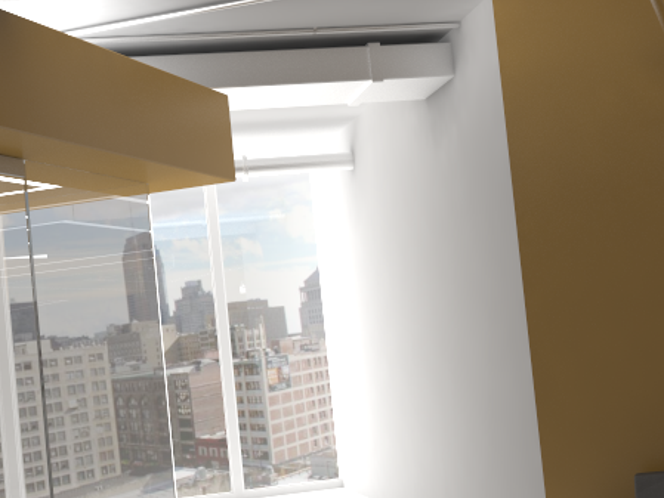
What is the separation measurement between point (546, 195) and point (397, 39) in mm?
2302

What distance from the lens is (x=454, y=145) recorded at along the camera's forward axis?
11.5m

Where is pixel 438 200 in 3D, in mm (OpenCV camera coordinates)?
(986, -450, 12093)

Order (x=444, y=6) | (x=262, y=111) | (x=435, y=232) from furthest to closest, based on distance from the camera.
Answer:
1. (x=262, y=111)
2. (x=435, y=232)
3. (x=444, y=6)

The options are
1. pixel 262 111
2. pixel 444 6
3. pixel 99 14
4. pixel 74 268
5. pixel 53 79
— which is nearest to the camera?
pixel 53 79

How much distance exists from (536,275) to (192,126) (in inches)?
112

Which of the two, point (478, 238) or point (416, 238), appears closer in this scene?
point (478, 238)

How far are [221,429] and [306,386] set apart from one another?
1.29 metres

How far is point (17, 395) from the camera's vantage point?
26.7 ft

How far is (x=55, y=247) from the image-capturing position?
28.7ft

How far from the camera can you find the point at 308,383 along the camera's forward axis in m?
17.8

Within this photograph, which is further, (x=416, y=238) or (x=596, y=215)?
(x=416, y=238)

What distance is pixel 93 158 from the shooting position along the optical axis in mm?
8770

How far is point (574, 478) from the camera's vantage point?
9.83 metres

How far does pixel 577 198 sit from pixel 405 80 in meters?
2.15

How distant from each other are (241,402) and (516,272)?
26.7ft

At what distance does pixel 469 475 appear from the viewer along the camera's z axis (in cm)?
1182

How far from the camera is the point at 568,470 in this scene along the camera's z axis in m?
9.84

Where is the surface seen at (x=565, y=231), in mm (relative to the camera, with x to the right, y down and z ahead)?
(1780, -135, 9927)

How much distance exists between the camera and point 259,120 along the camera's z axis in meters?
14.8

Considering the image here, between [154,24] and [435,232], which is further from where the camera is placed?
[435,232]

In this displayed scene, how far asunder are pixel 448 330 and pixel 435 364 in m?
0.66

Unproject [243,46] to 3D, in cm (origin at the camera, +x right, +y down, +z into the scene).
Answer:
(-75, -172, 1120)
